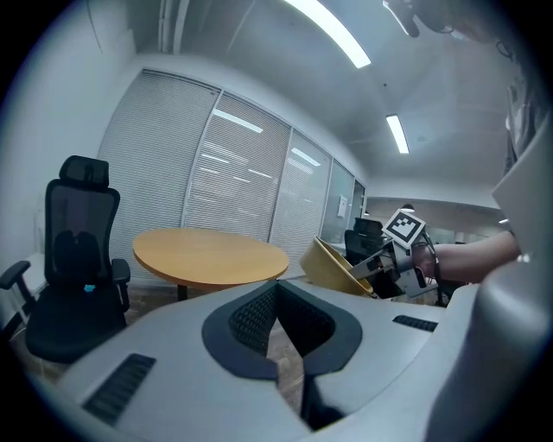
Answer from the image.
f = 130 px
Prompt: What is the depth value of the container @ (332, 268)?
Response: 18.1 cm

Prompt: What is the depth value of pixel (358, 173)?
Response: 362.2 cm

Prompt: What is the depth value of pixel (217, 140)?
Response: 137.2 cm

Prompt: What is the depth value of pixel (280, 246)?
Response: 213.9 cm

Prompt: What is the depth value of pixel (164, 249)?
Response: 55.2 cm

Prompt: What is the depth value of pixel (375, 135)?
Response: 256.9 cm

